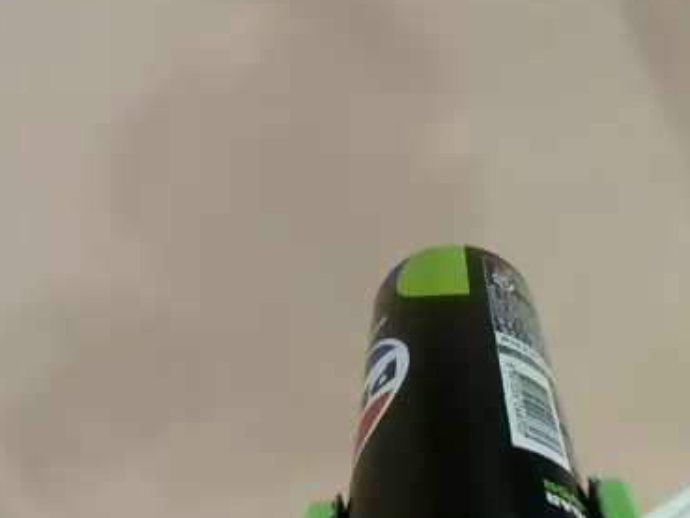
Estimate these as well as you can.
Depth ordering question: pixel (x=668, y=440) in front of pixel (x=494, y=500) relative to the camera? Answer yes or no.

no

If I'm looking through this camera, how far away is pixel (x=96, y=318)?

34.0 centimeters

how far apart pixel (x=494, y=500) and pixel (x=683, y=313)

31.7 centimeters

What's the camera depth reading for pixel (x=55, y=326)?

33.8 centimeters

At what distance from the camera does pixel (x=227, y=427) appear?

36.2 centimeters

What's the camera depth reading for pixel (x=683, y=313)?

37.5 centimeters

